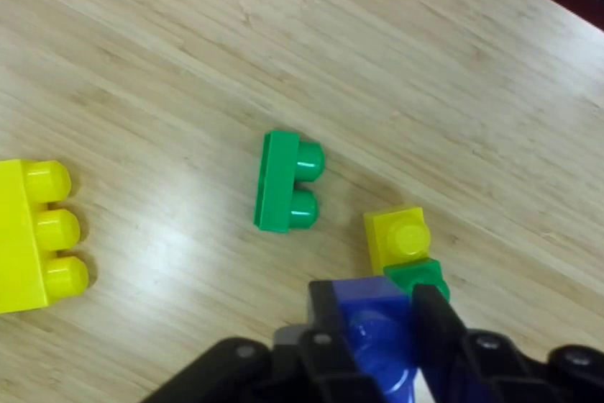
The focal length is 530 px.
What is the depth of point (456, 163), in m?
0.367
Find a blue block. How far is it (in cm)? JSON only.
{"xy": [374, 319], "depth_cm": 16.0}
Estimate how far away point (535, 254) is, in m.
0.378
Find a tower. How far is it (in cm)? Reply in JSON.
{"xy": [394, 237], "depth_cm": 32.0}
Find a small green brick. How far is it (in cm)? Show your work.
Position in the image: (277, 183)
Edges: (284, 232), (296, 133)
Size in pixels = sqrt((296 - 284)**2 + (232 - 133)**2) = 100 px
Physical size ~ 6.3 cm
Distance = focal length * physical size / size in pixels = 530 * 6.3 / 100 = 33.4 cm
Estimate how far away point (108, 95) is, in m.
0.354
